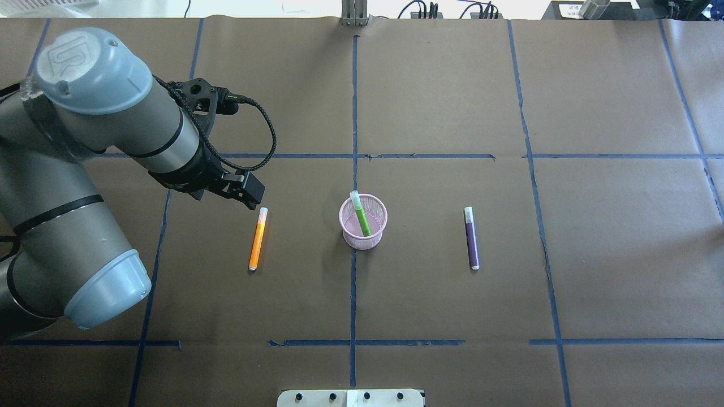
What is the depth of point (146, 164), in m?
0.433
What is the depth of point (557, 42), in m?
1.020
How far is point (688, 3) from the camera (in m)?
1.179
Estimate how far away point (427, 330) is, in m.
0.765
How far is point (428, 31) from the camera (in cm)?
102.6
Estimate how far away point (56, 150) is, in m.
0.349
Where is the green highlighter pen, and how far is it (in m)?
(354, 196), 0.752 m
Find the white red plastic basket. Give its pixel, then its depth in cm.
(8, 8), 114.1 cm
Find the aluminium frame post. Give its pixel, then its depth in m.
(354, 12), 0.992 m
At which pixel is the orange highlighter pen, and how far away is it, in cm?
(262, 215), 84.1 cm
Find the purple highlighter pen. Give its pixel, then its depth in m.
(472, 242), 0.818 m
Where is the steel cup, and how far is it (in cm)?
(591, 9), 107.2 cm
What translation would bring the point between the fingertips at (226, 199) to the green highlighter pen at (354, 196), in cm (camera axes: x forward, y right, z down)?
12.7, 20.0, -0.6
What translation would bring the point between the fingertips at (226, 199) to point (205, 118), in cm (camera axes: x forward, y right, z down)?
-14.7, 2.6, -9.6
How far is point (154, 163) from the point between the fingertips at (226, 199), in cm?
20.1
